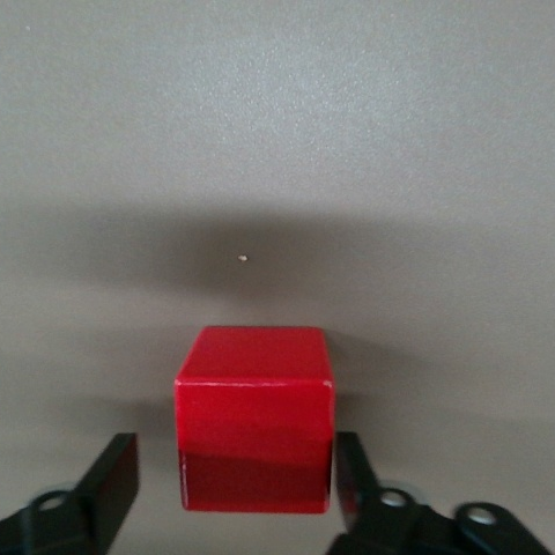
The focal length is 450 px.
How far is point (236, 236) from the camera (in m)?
0.173
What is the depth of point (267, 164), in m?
0.166
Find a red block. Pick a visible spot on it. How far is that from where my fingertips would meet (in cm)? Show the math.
Where the fingertips would meet: at (235, 451), depth ≈ 16.4 cm
Red block: at (253, 386), depth ≈ 13.3 cm
Forward = object depth − fingertip depth = 13.3 − 16.4 = -3.1 cm
Right of the fingertips ≈ 0.7 cm
Down from the fingertips ≈ -3.1 cm
Distance = √(forward² + right² + down²) = √((-3.1)² + 0.7² + (-3.1)²) = 4.4 cm
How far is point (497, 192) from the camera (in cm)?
16.6
